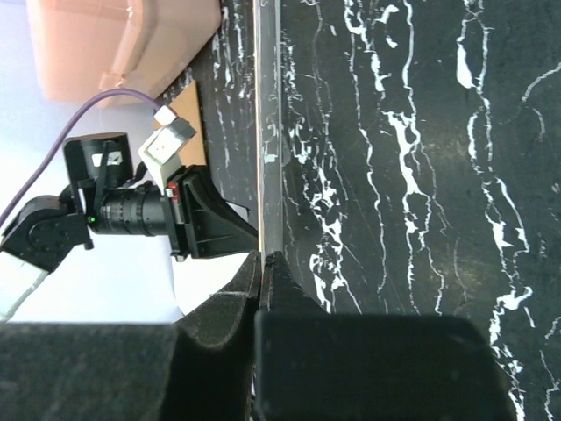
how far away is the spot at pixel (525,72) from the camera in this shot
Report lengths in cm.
19.7 centimetres
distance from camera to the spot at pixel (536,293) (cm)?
20.5 centimetres
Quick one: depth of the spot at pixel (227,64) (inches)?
19.8 inches
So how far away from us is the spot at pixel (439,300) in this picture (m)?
0.262 metres
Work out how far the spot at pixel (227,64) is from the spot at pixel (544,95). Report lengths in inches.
15.7 inches
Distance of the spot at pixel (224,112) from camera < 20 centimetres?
no
